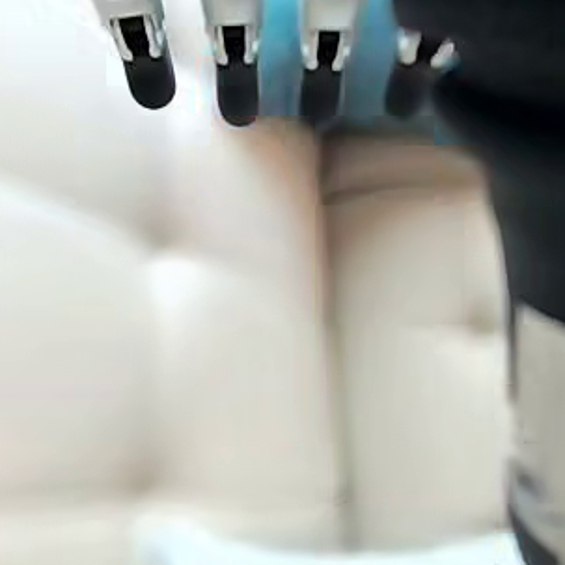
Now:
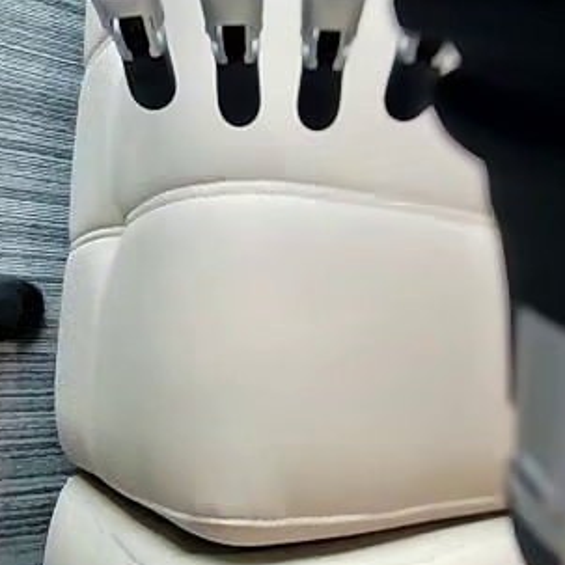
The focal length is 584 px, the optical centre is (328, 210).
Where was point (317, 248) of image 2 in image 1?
out of view
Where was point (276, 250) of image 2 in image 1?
out of view
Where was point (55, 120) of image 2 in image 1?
out of view
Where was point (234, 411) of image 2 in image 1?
out of view
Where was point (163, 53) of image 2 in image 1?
on the gripper
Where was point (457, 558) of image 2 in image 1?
out of view
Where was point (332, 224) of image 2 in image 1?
out of view
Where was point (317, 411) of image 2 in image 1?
out of view
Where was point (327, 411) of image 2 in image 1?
out of view
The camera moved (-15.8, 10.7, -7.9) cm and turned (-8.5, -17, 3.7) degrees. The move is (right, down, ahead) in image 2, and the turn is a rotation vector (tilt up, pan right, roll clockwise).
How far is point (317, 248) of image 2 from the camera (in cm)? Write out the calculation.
In image 1: out of view, so can't triangulate
Depth by eye ≈ 32.3 cm
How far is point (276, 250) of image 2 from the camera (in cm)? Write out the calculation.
In image 1: out of view, so can't triangulate
Depth by eye ≈ 32.3 cm
